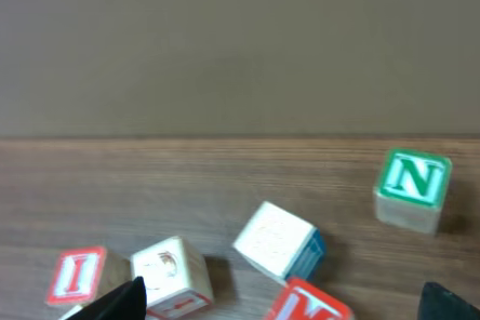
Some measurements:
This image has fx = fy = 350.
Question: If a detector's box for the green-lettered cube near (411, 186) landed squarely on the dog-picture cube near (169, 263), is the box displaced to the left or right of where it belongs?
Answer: left

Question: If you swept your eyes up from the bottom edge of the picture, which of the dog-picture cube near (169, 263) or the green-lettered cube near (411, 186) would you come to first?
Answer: the dog-picture cube

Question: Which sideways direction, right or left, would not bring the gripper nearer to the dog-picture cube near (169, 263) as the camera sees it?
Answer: right

